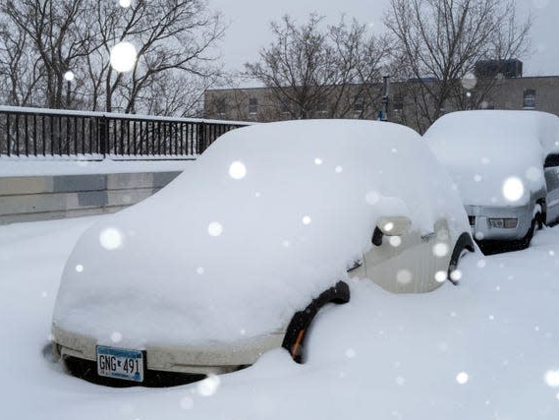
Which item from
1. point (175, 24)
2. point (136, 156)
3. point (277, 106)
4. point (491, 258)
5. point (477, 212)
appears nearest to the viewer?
point (491, 258)

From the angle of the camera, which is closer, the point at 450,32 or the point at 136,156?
the point at 136,156

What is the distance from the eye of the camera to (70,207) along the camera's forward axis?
923cm

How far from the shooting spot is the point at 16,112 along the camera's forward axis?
28.0 feet

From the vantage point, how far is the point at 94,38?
91.4 ft

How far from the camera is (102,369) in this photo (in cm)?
320

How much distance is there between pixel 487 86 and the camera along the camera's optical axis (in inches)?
948

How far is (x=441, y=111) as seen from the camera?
24.1m

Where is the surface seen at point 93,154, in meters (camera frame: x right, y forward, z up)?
(-3.10, 10.21, 0.92)

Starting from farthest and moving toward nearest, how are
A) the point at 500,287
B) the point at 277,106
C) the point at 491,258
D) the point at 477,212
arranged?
the point at 277,106, the point at 477,212, the point at 491,258, the point at 500,287

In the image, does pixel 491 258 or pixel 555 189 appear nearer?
pixel 491 258

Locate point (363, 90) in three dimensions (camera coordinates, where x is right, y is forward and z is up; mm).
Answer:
(4190, 30530, 5959)

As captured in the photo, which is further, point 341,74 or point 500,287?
point 341,74

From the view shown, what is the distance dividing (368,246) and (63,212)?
6577 millimetres

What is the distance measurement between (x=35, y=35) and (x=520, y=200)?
2453 cm

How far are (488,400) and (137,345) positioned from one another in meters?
1.80

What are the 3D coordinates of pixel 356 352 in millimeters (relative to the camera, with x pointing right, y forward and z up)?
(410, 3231, -761)

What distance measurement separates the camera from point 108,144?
34.6ft

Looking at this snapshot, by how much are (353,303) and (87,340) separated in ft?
4.84

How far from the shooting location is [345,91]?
34.6 meters

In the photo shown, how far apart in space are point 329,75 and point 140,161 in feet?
63.3

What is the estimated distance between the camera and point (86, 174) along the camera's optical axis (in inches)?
373

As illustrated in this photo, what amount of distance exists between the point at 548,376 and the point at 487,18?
21.6 meters
